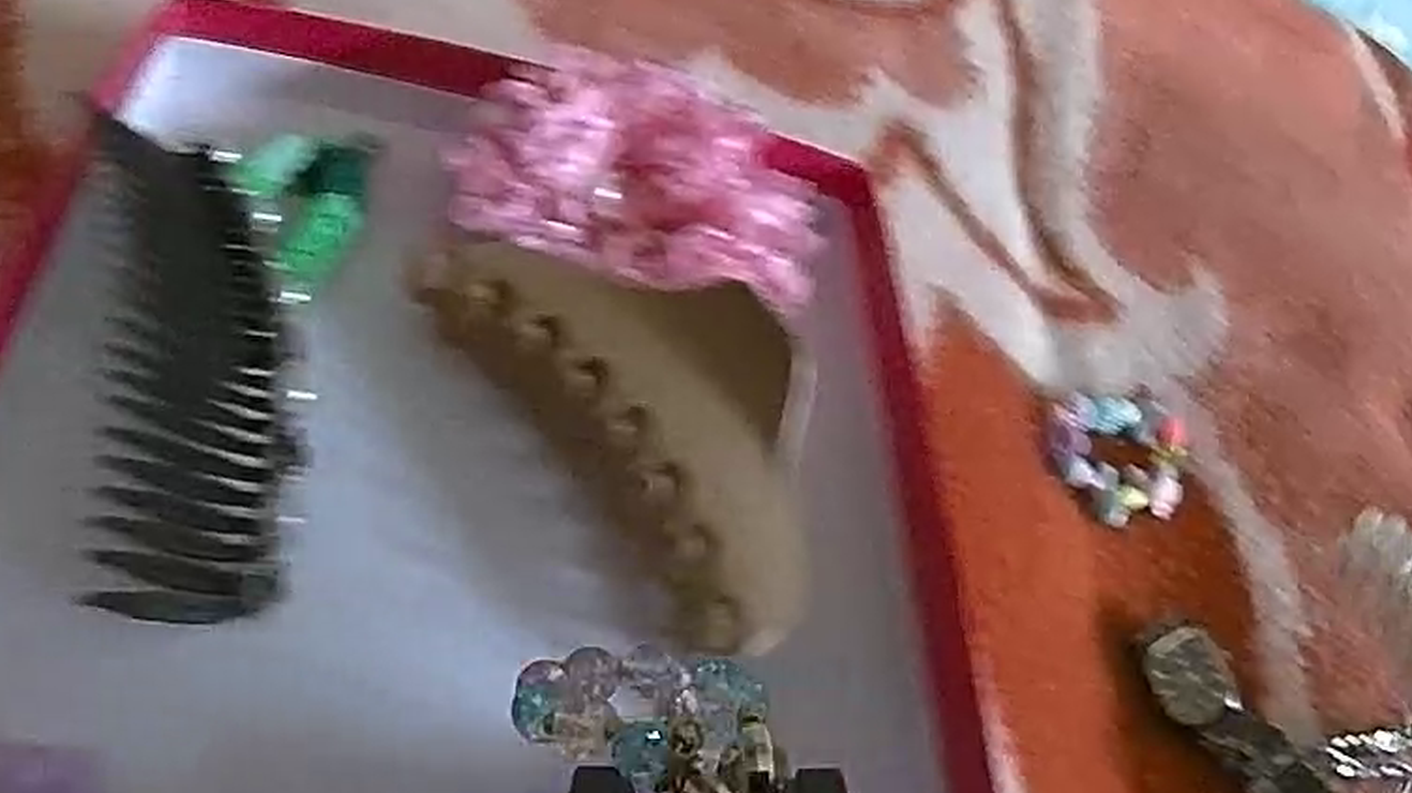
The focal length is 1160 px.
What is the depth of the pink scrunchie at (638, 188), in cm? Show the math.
True size ≈ 9.2 cm
Opposite edges: (482, 122), (816, 234)
Size in the image = √((816 − 482)² + (234 − 122)²) = 352 px
Distance from the camera = focal length × true size ÷ size in the image = 1160 × 9.2 ÷ 352 = 30.3 cm
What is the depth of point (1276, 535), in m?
0.36
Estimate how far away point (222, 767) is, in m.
0.19
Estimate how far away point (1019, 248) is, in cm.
41.0
